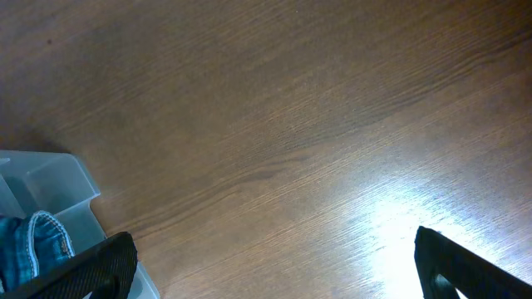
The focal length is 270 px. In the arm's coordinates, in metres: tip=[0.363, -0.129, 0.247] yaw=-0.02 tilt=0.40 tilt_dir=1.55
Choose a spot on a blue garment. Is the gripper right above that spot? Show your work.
Blue garment: pixel (28, 231)
Spot straight below the gripper: (264, 170)
Error right in the image ≈ -0.206 m
Error up in the image ≈ -0.041 m
Image right, in the arm's axes = (cos(yaw), sin(yaw)) = (cos(-0.02), sin(-0.02)) = (1.000, -0.020)
Image up, in the arm's axes = (-sin(yaw), cos(yaw)) = (0.020, 1.000)
Move = error right * image right + error up * image up = -0.206 * (1.000, -0.020) + (-0.041) * (0.020, 1.000) = (-0.207, -0.037) m
Target = tip + move = (0.363, -0.129) + (-0.207, -0.037) = (0.156, -0.166) m
Length of the move = sqrt((-0.207)^2 + (-0.037)^2) = 0.210 m
Lined up (within 0.02 m)? 0.210 >= 0.02, so no
